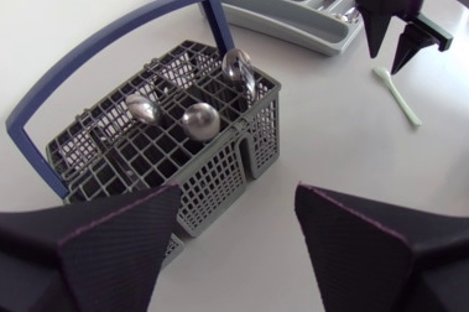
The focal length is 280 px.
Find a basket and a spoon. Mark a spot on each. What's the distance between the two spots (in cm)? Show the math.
Basket: pixel (114, 155), depth ~ 23.3 cm
Spoon: pixel (202, 117), depth ~ 20.3 cm
Offset in the image plane ~ 9.1 cm
Depth offset = 23.3 - 20.3 = 3.0 cm
Straight-line distance = sqrt(offset in the image plane**2 + depth offset**2) = sqrt(9.1**2 + 3.0**2) = 9.6 cm
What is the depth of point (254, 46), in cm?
51.2
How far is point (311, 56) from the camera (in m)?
0.47
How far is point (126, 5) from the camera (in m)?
0.71
